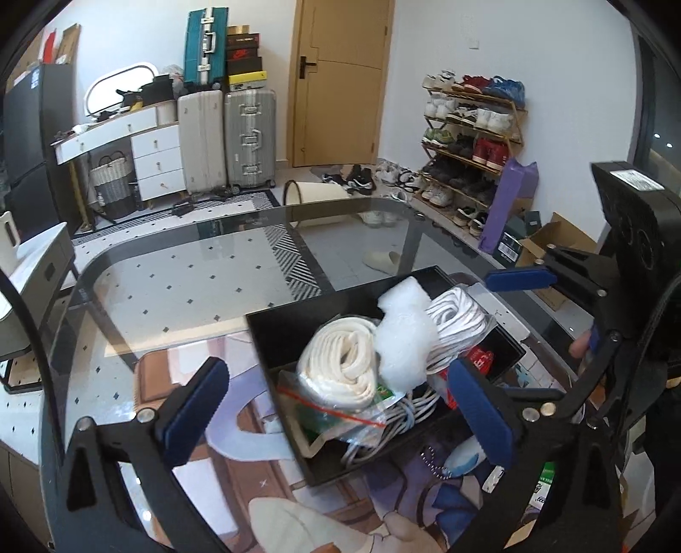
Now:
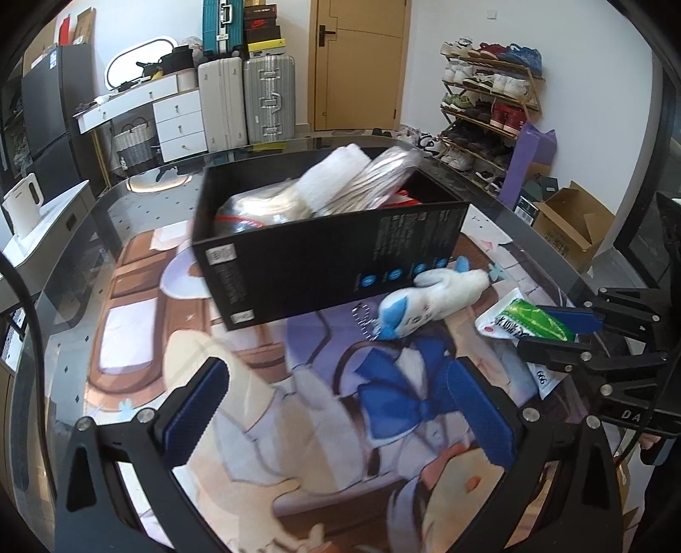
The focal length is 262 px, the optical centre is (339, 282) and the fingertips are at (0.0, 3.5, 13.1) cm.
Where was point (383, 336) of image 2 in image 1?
[453, 476]
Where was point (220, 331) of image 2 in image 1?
[304, 496]
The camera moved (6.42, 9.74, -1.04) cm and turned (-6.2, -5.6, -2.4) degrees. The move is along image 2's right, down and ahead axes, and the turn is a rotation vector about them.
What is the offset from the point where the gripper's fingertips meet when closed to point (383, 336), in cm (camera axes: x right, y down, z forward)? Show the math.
Same point in image 1: (453, 476)
Lens distortion: too large to triangulate
Depth ≈ 15.5 cm
Right of the camera = (x - centre x) × depth / focal length = (383 - 339) × 15.5 / 262 = 2.6 cm
Down from the camera = (y - centre y) × depth / focal length = (336 - 282) × 15.5 / 262 = 3.2 cm
From the fingertips = (right, down, depth) - fingertips = (2.6, 3.2, 15.5) - (0.0, 3.5, 13.1) = (2.6, -0.3, 2.4) cm
Between the fingers? no
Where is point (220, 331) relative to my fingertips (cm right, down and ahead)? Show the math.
Same point in image 1: (304, 496)
Lens distortion: too large to triangulate
Depth ≈ 16.1 cm
Right of the camera ≈ -8.0 cm
Down from the camera ≈ 3.3 cm
From the fingertips = (right, down, depth) - fingertips = (-8.0, 3.3, 16.1) - (0.0, 3.5, 13.1) = (-8.0, -0.2, 3.0) cm
Between the fingers? no
